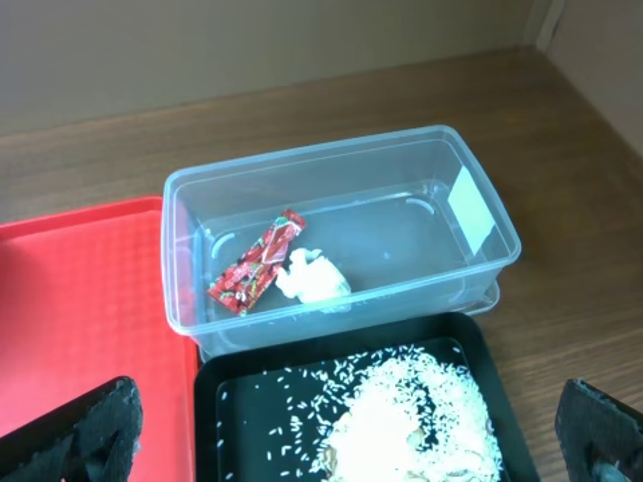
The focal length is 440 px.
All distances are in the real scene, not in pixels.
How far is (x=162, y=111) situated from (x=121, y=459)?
0.651 metres

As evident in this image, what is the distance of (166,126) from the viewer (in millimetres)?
644

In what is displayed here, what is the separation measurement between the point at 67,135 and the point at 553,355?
69.1 centimetres

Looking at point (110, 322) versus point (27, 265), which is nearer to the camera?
point (110, 322)

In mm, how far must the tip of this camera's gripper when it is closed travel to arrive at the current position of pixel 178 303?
300

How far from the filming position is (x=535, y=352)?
16.78 inches

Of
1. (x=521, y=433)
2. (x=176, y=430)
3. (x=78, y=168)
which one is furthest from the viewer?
(x=78, y=168)

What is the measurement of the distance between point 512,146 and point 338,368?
0.397 metres

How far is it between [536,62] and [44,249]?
769 millimetres

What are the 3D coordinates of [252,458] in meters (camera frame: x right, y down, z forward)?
(-0.060, 0.192, 0.386)

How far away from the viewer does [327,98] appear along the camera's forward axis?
664 millimetres

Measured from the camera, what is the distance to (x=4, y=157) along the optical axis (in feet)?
2.045

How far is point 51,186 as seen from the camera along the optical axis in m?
0.587

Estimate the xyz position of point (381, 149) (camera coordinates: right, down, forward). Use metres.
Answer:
(0.066, -0.101, 0.474)

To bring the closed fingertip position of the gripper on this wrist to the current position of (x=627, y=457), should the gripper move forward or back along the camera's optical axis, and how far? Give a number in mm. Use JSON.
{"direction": "back", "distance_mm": 26}

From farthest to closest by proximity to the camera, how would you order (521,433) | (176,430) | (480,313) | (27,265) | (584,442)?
(27,265), (480,313), (176,430), (521,433), (584,442)

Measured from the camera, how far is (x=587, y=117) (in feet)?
2.048

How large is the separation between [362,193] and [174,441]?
32.6 cm

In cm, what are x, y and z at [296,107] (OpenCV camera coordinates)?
(-3.6, -20.0, 65.5)

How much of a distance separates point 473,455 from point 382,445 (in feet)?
0.264

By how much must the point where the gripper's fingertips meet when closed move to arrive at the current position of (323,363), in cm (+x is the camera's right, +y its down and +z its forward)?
(-0.3, 8.7, 33.6)

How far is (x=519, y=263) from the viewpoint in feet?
1.598

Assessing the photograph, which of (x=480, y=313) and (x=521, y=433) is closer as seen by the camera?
(x=521, y=433)

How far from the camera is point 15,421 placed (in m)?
0.416

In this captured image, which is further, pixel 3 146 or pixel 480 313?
pixel 3 146

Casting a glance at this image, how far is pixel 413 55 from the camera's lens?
694 mm

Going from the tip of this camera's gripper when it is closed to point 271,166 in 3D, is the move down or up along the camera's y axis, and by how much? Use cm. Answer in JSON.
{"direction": "up", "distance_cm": 11.2}
